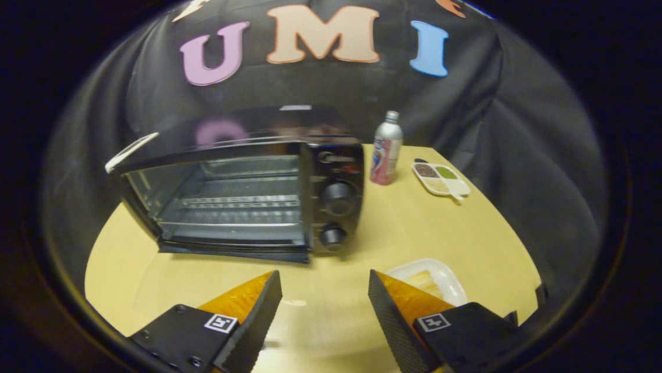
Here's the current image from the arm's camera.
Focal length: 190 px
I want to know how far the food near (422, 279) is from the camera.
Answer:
approximately 22.9 cm
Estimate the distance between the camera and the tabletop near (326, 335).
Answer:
approximately 16.2 cm
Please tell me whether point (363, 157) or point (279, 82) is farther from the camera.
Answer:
point (279, 82)
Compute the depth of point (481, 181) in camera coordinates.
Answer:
approximately 76.5 cm
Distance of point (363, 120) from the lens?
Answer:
approximately 65.5 cm
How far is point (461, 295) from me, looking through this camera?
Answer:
approximately 18.4 cm
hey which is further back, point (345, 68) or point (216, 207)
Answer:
point (345, 68)
